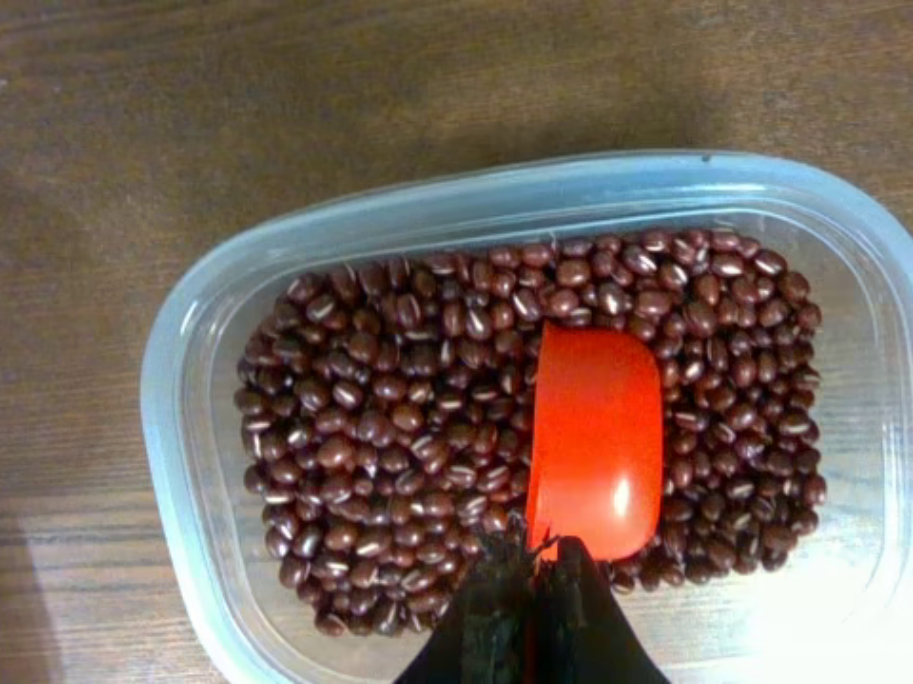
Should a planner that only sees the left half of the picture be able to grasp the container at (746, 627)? No.
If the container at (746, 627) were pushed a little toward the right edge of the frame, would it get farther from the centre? Yes.
